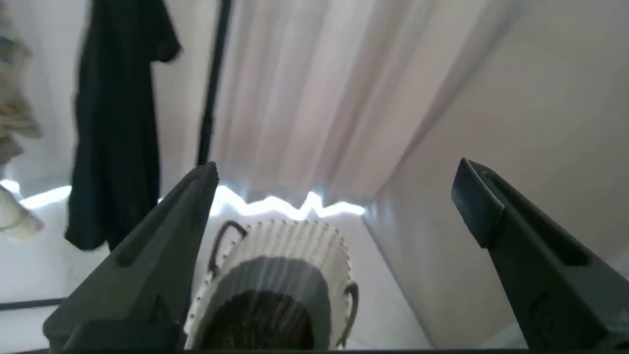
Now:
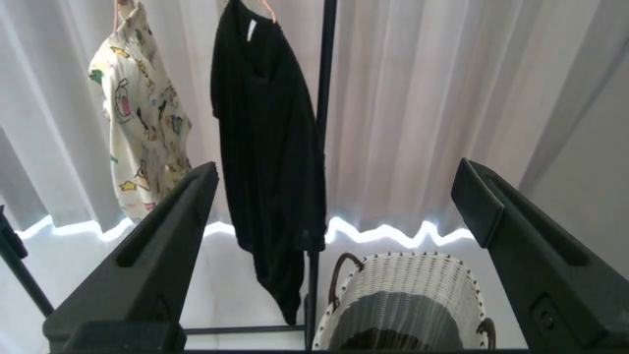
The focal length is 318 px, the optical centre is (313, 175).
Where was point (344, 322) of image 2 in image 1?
[223, 286]
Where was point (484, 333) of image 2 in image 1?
[349, 294]
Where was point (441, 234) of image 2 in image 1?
[324, 205]
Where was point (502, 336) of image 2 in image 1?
[362, 292]
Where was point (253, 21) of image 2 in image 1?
out of view
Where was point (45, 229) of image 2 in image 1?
out of view
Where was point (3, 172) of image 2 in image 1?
out of view
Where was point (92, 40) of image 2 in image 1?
out of view
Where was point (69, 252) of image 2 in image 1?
out of view
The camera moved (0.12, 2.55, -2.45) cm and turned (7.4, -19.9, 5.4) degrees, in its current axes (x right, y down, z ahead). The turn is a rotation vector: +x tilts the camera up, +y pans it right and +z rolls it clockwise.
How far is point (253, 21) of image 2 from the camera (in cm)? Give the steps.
Match in image 1: out of view, so can't triangulate
Depth ~ 51.3 cm
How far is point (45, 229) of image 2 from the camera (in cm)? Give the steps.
Match in image 1: out of view, so can't triangulate
Depth ~ 138.0 cm
